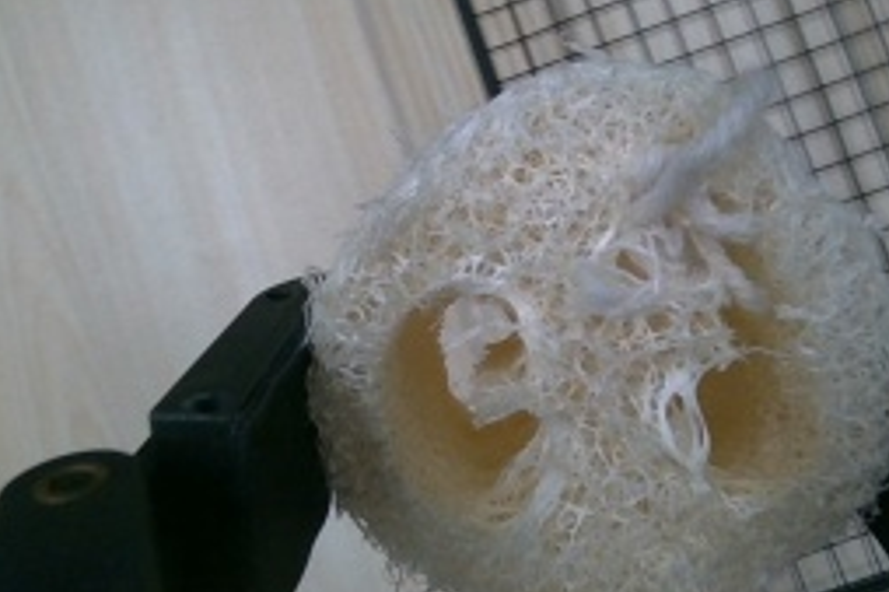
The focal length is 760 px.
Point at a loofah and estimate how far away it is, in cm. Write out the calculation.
Location: (607, 373)
Edge pixels: (440, 141), (760, 579)
Size in pixels = sqrt((760 - 440)^2 + (579 - 141)^2) = 542 px
True size ≈ 5.0 cm
Depth = focal length * true size / size in pixels = 760 * 5.0 / 542 = 7.0 cm
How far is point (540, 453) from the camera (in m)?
0.07
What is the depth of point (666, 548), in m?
0.07
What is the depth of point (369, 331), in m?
0.07
